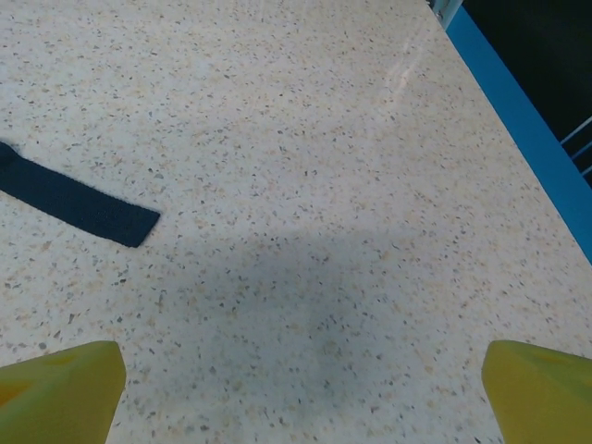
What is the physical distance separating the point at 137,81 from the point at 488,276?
28.4cm

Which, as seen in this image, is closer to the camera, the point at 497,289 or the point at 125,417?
the point at 125,417

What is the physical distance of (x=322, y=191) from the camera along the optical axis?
24.8 centimetres

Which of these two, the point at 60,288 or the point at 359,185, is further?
the point at 359,185

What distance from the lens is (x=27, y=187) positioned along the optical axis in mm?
201

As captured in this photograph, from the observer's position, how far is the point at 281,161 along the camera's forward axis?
0.831 ft

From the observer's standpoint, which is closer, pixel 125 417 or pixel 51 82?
pixel 125 417

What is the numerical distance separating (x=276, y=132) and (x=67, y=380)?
0.717ft

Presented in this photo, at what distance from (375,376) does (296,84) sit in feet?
0.754

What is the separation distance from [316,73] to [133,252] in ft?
0.710

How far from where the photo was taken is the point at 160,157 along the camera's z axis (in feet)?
0.762

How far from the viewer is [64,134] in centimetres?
22.5

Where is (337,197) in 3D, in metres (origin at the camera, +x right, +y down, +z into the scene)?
(0.027, -0.016, 0.248)

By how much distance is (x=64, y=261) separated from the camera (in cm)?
18.6

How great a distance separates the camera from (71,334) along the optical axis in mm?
169

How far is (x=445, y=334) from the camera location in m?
0.213

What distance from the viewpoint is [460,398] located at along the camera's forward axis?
0.195 metres

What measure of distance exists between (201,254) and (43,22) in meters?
0.231

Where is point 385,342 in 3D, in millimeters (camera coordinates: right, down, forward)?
(49, 68, 202)

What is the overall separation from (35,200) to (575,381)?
0.241 meters

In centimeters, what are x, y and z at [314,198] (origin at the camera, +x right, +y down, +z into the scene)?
(1.2, -1.5, 24.3)
